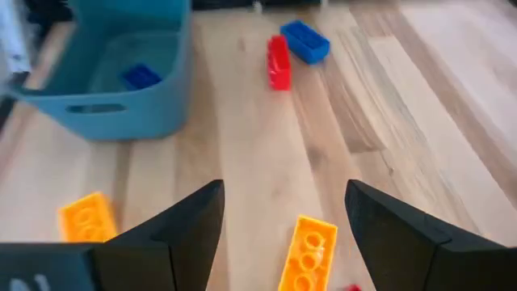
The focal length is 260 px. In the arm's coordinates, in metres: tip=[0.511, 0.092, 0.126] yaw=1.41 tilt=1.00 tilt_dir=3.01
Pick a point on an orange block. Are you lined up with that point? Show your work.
Orange block: at (307, 250)
Where the gripper would land if it went straight down: (279, 262)
Offset right in the image ≈ 0.021 m
Offset up in the image ≈ 0.002 m
Image right, in the arm's axes = (cos(yaw), sin(yaw)) = (cos(1.41), sin(1.41)) = (0.160, 0.987)
Image up, in the arm's axes = (-sin(yaw), cos(yaw)) = (-0.987, 0.160)
Move = offset right × image right + offset up × image up = 0.021 × (0.160, 0.987) + 0.002 × (-0.987, 0.160) = (0.001, 0.021) m
Goal = tip + move = (0.511, 0.092) + (0.001, 0.021) = (0.512, 0.113) m
Length of the move = √(0.001² + 0.021²) = 0.021 m
Lined up (within 0.02 m)? 0.021 ≥ 0.02, so no
